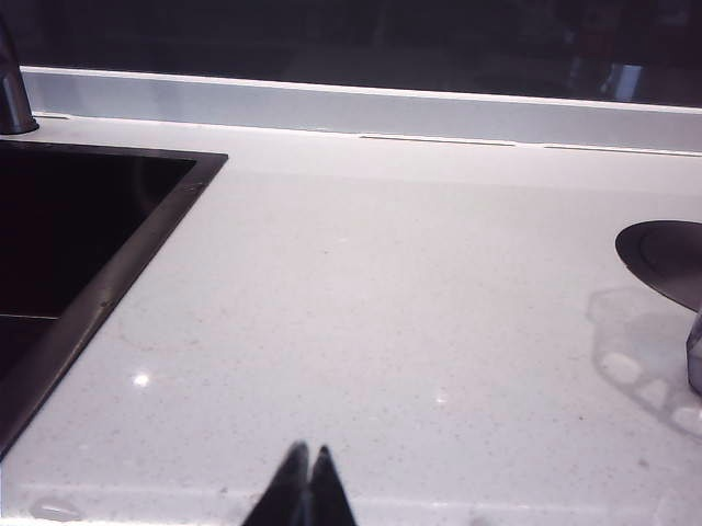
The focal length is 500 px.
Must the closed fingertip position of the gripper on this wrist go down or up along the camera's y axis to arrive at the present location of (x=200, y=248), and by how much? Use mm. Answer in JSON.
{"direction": "up", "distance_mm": 50}

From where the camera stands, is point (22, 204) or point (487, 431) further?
point (22, 204)

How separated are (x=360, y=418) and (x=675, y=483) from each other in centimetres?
13.6

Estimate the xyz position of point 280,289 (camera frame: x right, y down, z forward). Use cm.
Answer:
(-5.2, 1.7, 32.1)

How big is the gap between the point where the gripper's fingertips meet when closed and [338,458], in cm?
12.5

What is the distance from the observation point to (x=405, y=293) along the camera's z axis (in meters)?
0.325

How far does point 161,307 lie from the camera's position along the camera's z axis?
29.8cm

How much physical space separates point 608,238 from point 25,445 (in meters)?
0.414

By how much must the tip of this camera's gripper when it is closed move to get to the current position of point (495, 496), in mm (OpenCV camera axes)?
(63, 55, 105)

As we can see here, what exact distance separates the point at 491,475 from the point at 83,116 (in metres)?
0.676

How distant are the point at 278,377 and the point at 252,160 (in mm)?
342

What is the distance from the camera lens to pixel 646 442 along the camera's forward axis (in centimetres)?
22.9

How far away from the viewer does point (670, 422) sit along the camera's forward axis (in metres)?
0.240

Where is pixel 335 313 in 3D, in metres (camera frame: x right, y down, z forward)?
(-0.015, 0.030, 0.302)

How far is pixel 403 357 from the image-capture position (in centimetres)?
26.9

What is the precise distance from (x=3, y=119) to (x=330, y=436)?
2.088 feet

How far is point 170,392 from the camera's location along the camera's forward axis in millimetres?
239

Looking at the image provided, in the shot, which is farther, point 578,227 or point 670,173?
point 670,173

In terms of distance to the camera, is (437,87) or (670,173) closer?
(670,173)

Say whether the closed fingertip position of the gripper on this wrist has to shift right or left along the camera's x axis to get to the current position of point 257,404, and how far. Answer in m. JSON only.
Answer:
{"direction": "left", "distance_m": 0.039}

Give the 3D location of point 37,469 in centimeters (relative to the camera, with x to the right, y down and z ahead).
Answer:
(-12.9, 8.2, 19.9)

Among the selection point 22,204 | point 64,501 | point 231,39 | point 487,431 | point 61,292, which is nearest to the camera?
point 64,501

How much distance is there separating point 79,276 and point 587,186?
1.542ft

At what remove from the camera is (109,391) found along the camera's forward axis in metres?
0.237

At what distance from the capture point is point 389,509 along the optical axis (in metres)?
0.193

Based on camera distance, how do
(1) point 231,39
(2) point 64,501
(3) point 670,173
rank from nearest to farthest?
(2) point 64,501 < (3) point 670,173 < (1) point 231,39

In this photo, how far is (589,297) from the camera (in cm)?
33.4
